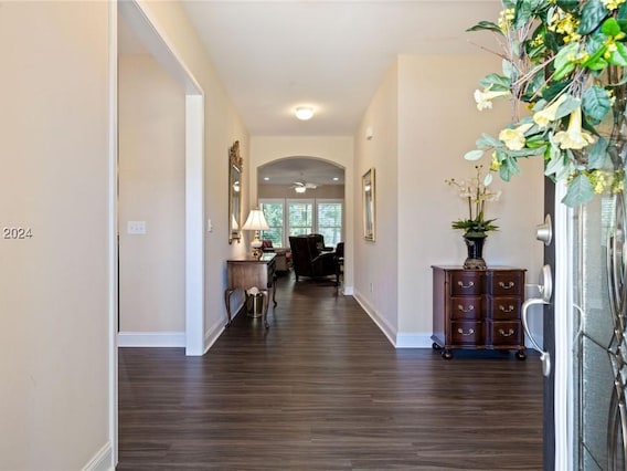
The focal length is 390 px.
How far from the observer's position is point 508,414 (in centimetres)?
235

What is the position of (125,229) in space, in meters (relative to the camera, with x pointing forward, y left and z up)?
(3.58, 1.78, 0.06)

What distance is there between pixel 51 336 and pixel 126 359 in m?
2.11

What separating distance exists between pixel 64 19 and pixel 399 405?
8.45 feet

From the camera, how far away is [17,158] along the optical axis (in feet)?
3.83

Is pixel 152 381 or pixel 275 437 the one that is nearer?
pixel 275 437

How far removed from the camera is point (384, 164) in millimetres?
4298

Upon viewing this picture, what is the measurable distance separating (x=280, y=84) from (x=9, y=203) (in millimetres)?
3730

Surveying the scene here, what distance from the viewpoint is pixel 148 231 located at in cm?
358

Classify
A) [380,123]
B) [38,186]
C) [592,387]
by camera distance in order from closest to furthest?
[592,387]
[38,186]
[380,123]

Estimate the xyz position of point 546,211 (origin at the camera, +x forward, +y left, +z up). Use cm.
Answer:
(104, -62, 6)

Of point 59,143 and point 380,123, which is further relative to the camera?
point 380,123

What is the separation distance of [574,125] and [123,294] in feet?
12.2

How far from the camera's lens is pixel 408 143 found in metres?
3.70

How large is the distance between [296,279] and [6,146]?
25.4ft

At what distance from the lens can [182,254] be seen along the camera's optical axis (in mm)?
3577

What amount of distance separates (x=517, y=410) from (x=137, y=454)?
217 cm

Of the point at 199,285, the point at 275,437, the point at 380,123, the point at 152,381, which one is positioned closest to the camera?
the point at 275,437

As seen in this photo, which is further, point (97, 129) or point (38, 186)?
point (97, 129)

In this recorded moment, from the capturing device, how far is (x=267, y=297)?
4502 mm

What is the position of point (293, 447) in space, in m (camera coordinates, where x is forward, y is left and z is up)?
(1.97, 0.11, -1.08)

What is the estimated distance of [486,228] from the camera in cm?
340

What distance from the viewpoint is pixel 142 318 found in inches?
141
